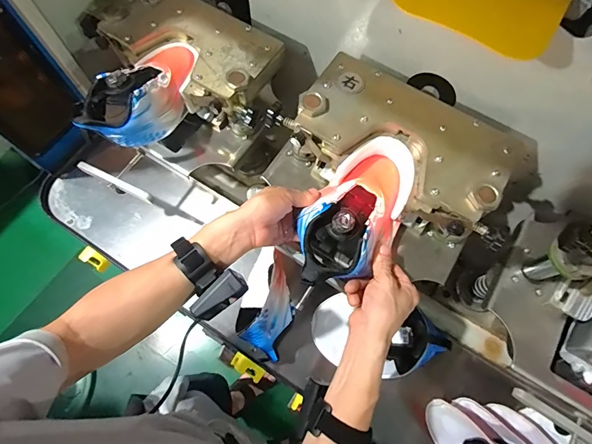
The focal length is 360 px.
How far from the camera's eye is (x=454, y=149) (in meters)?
0.46

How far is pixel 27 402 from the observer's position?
0.29 metres

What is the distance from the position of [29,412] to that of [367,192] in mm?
425

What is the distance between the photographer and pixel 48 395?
0.32 meters

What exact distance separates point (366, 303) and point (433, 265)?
0.14 metres

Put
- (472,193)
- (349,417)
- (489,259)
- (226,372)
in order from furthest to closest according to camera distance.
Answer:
(226,372) > (489,259) > (472,193) > (349,417)

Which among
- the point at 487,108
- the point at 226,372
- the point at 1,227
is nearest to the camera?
the point at 487,108

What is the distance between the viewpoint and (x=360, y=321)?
435 millimetres

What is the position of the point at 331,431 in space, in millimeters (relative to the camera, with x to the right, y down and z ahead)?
(38, 226, 382)

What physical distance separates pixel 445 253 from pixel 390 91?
9.68 inches

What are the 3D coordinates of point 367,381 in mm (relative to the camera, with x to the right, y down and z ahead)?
(78, 177, 392)

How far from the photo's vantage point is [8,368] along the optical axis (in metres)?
0.30

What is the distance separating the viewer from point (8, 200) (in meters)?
1.61

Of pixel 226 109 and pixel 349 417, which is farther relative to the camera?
pixel 226 109

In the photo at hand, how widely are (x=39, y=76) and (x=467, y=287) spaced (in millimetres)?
2139

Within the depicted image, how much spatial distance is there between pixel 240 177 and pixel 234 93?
241mm

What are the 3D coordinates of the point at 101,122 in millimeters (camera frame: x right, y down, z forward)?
(-274, -140, 501)

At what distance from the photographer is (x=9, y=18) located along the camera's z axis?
153.6cm

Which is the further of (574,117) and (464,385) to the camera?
(464,385)

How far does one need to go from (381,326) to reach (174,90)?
0.46 m

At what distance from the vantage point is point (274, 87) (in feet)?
2.31

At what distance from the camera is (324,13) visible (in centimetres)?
54.6

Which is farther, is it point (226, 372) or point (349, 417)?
point (226, 372)
